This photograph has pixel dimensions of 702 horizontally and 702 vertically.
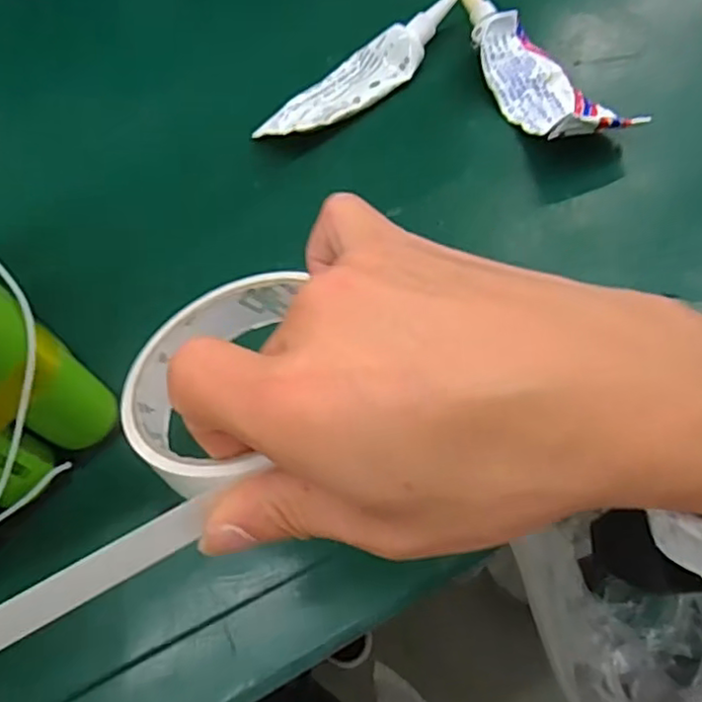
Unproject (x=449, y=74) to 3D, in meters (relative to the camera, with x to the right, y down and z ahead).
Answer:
(0.058, -0.162, 0.378)

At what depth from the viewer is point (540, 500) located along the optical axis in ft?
0.477

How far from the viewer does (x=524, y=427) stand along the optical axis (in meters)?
0.139

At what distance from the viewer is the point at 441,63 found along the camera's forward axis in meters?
0.379

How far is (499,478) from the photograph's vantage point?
5.64 inches

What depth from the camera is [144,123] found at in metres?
0.403

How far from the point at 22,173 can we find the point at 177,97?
0.103 metres

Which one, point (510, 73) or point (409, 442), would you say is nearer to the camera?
point (409, 442)

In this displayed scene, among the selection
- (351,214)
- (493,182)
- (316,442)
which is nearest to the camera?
(316,442)

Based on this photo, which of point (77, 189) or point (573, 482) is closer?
point (573, 482)

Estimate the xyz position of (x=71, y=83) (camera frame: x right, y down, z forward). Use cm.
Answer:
(-17.8, -17.0, 42.2)

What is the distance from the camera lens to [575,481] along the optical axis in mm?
142

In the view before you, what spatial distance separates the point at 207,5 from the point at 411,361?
0.408 m

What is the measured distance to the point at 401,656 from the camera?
3.072 ft

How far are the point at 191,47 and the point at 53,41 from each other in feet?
0.295

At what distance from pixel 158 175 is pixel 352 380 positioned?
28.6 centimetres

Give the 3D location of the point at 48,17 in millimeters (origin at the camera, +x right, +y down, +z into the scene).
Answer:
(-203, -224, 446)

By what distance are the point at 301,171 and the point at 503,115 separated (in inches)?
4.71

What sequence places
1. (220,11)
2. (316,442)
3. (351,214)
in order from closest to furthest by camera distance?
(316,442) → (351,214) → (220,11)

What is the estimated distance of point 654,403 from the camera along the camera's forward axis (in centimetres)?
14.2

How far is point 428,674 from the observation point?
92.1 centimetres

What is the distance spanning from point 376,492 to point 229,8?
418 millimetres

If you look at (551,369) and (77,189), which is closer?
(551,369)
